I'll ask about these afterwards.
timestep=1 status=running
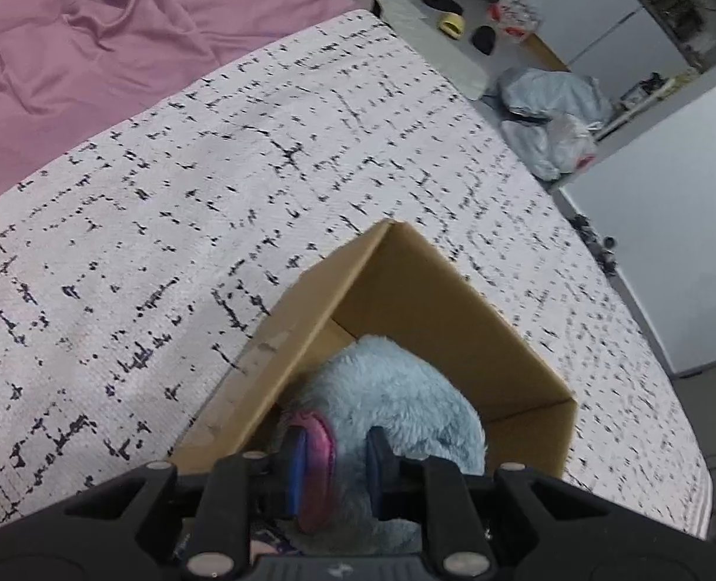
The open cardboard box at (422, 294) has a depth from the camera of 22.9 cm.
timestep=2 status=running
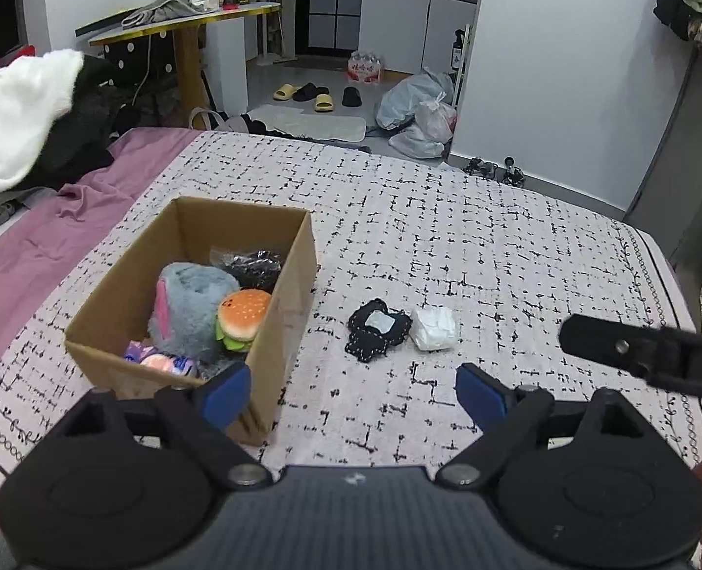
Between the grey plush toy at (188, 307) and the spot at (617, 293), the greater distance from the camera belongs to the spot at (617, 293).
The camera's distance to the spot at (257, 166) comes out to 58.3 cm.
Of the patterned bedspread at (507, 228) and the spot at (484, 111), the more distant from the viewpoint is the spot at (484, 111).
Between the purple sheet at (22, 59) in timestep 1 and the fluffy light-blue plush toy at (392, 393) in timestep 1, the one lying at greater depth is the purple sheet.
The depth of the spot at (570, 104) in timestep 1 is 131.9 cm.
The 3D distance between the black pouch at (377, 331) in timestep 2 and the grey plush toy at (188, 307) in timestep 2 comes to 17.1 cm.
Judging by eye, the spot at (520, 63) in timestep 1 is 184.5 cm from the camera.
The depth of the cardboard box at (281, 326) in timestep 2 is 27.2 cm.
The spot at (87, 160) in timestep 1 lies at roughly 24.6 cm from the camera.
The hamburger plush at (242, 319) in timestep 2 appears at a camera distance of 27.0 cm.
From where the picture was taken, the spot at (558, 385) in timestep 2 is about 32.4 cm away.
